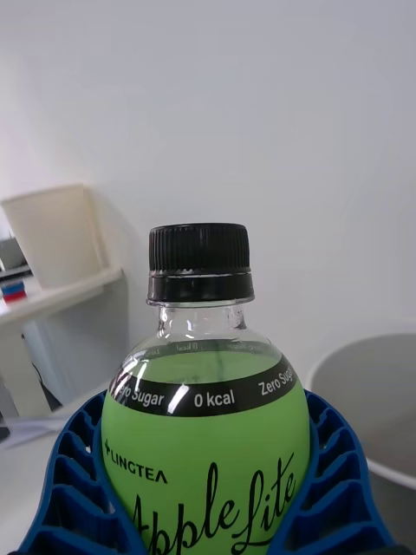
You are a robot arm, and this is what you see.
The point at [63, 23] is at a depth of 0.604 meters.
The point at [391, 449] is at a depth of 0.363 meters.
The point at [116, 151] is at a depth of 0.623 meters.
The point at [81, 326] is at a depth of 0.985 meters.
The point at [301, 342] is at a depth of 0.496 meters.
